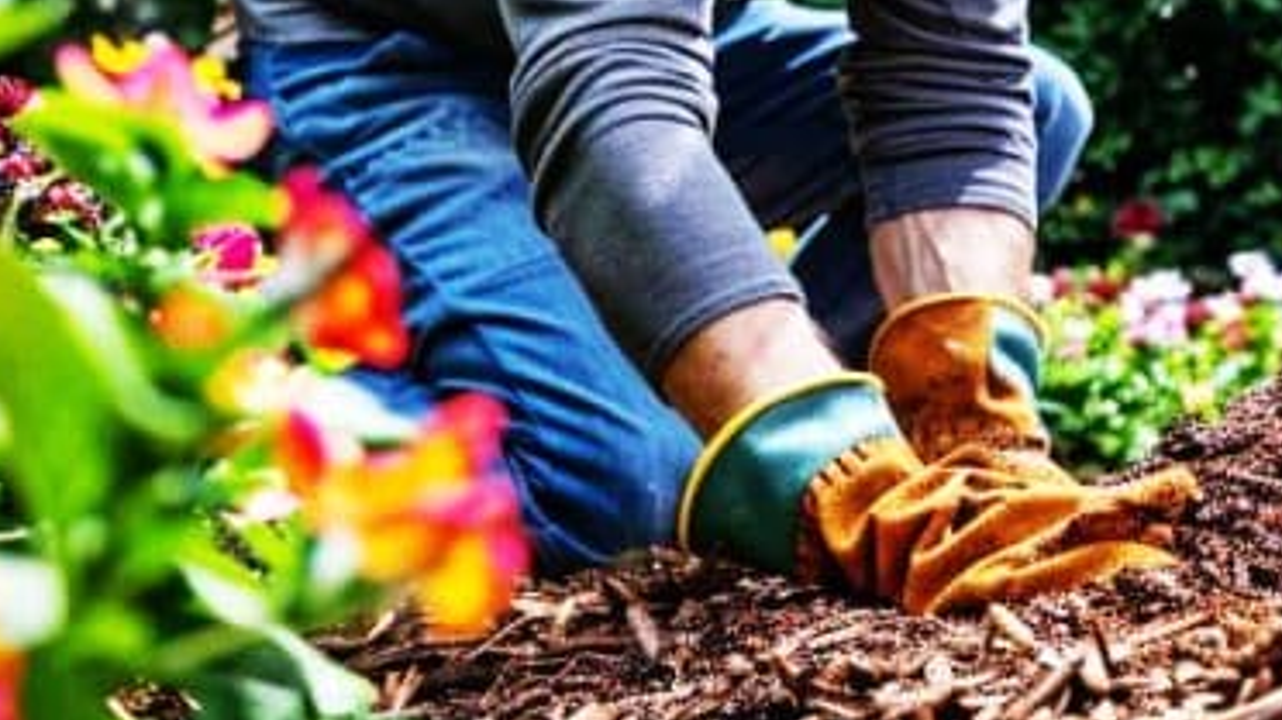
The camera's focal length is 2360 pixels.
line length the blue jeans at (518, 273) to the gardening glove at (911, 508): 49 centimeters.
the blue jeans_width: 44 centimeters.
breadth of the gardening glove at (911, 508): 11 centimeters.
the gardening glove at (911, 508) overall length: 25 centimeters.
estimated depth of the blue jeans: 157 centimeters.
